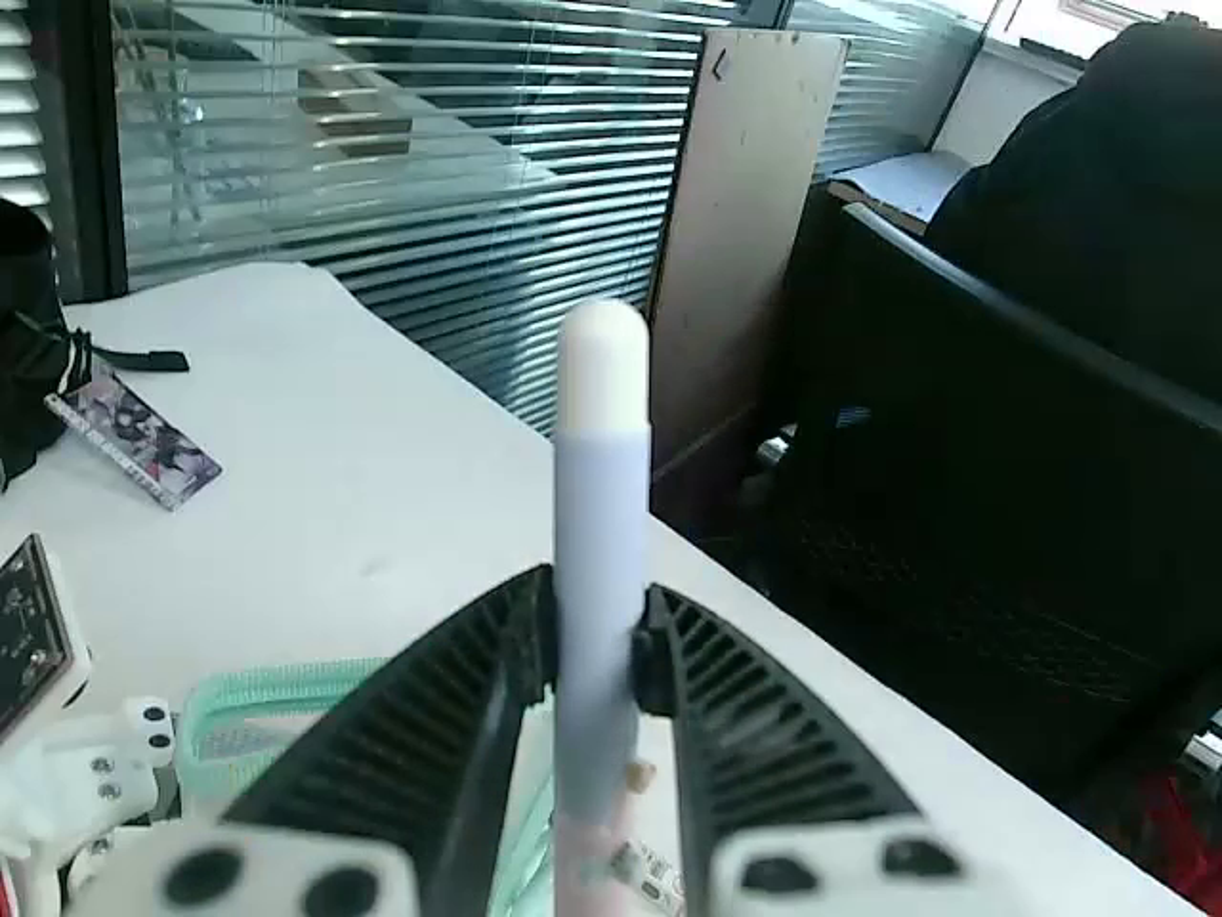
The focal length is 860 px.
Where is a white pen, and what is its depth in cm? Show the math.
Position in the image: (602, 497)
Endpoints: (558, 608), (642, 608)
Size in pixels = 642 - 558 = 84 px
Physical size ≈ 1.2 cm
Depth = focal length · physical size / size in pixels = 860 · 1.2 / 84 = 12.3 cm
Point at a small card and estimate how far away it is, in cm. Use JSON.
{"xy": [132, 436], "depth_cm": 53.4}
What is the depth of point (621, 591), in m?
0.122
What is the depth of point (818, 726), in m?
0.097
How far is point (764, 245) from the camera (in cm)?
130.2
